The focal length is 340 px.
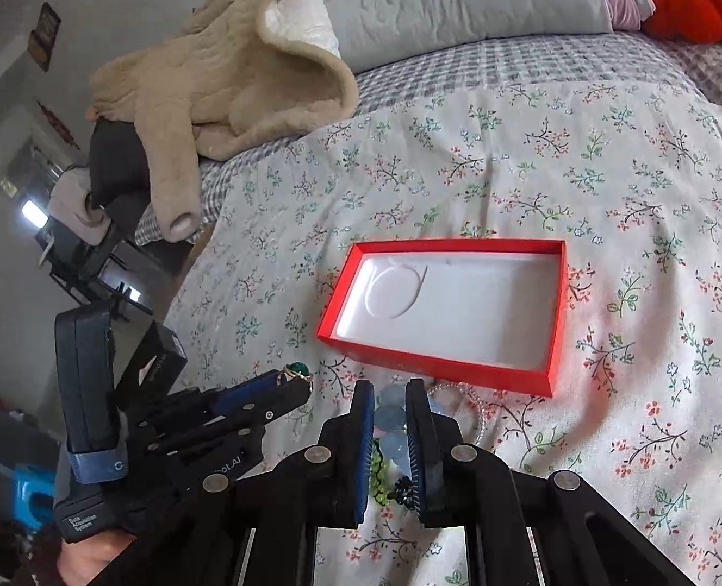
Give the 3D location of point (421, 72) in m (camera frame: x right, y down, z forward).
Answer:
(0.099, -0.398, 0.501)

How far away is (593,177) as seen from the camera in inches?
10.75

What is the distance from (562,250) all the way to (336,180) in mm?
386

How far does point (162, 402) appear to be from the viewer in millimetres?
197

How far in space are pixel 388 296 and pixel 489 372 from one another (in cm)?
11.6

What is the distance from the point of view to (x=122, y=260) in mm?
2247

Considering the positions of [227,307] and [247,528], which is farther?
[227,307]

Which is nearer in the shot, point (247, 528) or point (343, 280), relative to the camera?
point (247, 528)

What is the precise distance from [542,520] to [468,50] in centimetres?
70.4

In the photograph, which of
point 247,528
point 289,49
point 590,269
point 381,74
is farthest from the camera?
point 381,74

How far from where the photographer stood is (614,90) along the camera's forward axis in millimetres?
264

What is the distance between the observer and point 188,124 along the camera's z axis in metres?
0.795

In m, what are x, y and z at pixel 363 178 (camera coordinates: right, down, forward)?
(0.002, -0.165, 0.466)

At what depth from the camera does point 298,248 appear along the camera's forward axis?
43.1cm

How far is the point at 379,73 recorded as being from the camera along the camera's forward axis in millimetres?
608

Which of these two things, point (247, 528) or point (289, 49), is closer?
point (247, 528)

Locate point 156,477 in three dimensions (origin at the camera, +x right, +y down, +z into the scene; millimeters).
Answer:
(-90, 77, 109)

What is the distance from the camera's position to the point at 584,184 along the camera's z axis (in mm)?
274

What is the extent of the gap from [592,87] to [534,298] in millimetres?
321

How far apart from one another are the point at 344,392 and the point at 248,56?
0.925m

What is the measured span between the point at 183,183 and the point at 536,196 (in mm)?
841

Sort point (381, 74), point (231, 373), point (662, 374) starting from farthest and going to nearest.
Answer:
point (381, 74)
point (231, 373)
point (662, 374)

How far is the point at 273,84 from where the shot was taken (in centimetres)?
70.4
